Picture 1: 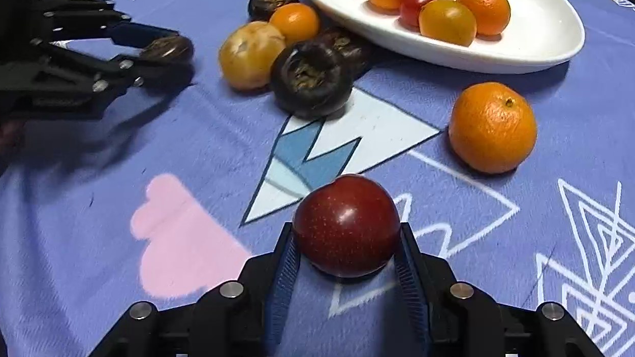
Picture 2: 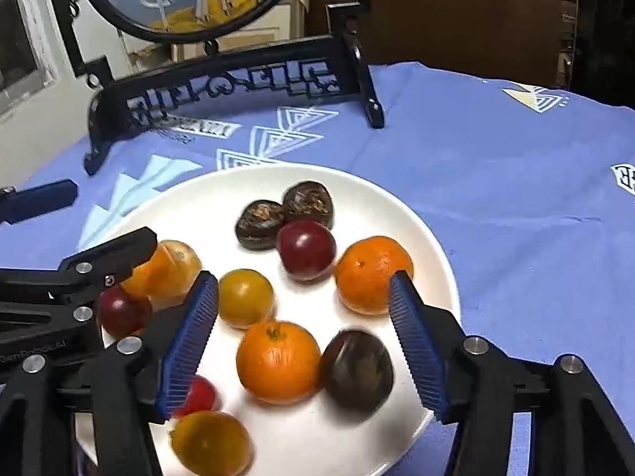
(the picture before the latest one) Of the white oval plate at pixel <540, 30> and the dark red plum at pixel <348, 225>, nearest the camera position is the dark red plum.
